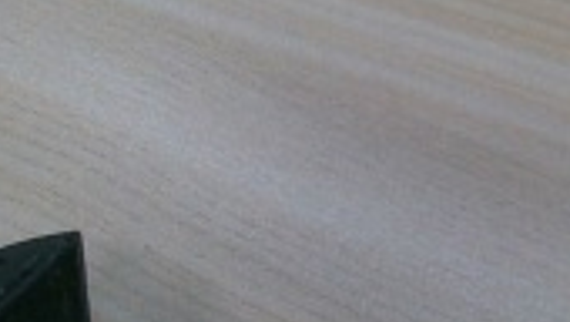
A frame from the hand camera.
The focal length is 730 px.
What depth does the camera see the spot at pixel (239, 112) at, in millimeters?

Roughly 120 mm

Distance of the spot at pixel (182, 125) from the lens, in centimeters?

Roughly 12.0 cm

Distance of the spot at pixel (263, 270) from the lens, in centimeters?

Roughly 10.6 cm

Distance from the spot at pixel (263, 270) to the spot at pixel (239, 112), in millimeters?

Roughly 28 mm

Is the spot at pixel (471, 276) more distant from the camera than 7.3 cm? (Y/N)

Y

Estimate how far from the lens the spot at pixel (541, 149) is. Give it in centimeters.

Roughly 11.1 cm

